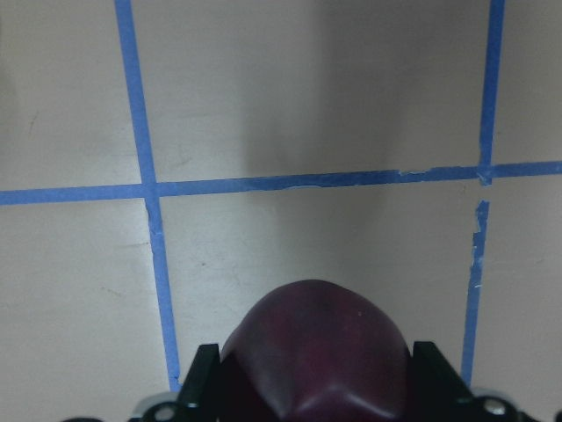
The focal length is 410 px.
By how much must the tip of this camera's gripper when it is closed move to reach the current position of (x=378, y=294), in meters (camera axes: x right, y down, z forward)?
(0.062, 0.007, 0.158)

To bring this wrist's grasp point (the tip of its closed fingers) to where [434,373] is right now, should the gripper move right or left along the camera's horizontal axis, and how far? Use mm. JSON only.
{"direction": "right", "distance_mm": 35}

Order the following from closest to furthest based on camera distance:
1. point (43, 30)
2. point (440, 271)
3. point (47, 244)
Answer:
point (43, 30) → point (47, 244) → point (440, 271)

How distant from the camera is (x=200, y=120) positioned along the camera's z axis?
275 millimetres

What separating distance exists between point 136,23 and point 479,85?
0.751 feet

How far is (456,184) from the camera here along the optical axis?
0.296 meters

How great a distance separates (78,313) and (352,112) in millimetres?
252

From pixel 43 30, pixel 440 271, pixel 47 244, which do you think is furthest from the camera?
pixel 440 271

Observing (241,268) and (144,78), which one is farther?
(241,268)

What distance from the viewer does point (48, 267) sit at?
0.978 feet

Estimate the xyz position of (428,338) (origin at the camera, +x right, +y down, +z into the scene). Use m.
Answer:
(0.118, 0.103, 0.332)

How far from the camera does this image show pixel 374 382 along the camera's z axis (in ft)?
0.408

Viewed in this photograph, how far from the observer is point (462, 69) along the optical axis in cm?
27.3

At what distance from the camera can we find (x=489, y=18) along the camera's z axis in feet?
0.870

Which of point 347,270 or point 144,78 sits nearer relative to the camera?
point 144,78

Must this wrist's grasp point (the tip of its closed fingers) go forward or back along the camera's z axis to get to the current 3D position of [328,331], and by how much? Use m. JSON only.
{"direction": "back", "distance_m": 0.027}

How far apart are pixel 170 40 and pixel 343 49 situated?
11.2 cm

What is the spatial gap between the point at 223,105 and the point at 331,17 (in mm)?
89

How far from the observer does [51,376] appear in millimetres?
324

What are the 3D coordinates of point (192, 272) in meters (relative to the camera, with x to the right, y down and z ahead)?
(-0.068, 0.045, 0.305)

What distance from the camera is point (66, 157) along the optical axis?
0.277m

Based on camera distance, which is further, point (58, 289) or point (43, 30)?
point (58, 289)

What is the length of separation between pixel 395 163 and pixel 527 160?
0.096 metres

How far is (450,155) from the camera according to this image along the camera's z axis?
29.0cm

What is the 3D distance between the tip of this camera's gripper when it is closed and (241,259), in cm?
15.2

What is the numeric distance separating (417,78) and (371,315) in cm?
18.9

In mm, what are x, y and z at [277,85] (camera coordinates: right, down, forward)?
(-4, -84, 271)
